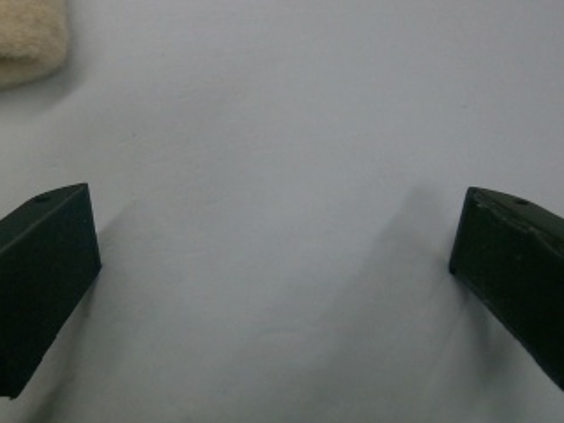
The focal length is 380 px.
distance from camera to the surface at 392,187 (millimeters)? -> 111 millimeters
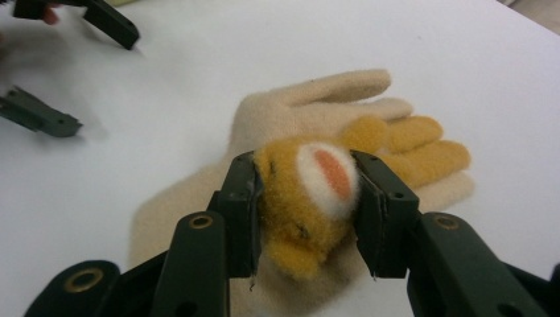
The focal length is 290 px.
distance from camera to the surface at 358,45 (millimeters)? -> 269 millimeters
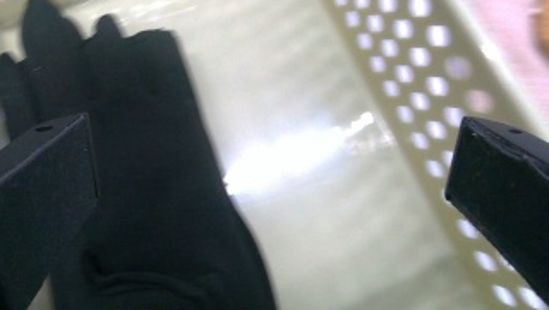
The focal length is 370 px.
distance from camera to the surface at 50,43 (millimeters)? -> 193 millimeters
